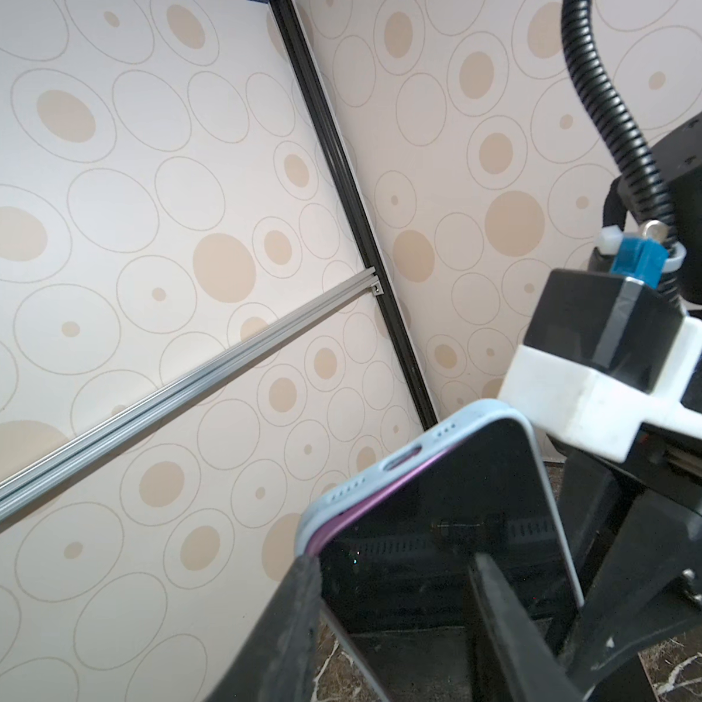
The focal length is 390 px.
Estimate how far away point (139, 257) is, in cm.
55.2
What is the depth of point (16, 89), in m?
0.47
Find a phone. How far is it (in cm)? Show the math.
Location: (457, 495)
Edges: (330, 624), (551, 489)
Size in pixels = sqrt((551 - 330)^2 + (624 - 489)^2) = 259 px
Actual size: about 7.4 cm
Depth = focal length * actual size / size in pixels = 390 * 7.4 / 259 = 11.1 cm
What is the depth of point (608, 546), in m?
0.17
